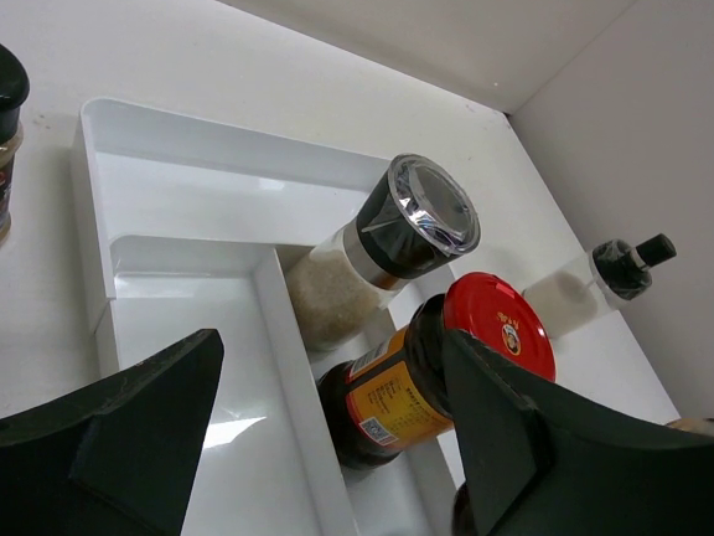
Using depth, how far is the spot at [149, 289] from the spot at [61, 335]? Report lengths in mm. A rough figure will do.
It comes to 53 millimetres.
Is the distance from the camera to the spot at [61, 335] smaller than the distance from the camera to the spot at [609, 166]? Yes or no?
Yes
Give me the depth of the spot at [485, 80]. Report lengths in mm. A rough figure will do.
It's about 765 millimetres away.
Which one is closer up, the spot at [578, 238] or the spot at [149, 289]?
The spot at [149, 289], I think.
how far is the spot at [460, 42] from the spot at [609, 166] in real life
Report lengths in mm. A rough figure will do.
My estimate is 294 millimetres.
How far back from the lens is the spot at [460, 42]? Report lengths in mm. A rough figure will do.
Approximately 681 millimetres.
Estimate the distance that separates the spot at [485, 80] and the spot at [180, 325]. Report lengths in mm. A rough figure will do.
Best guess: 660 millimetres.
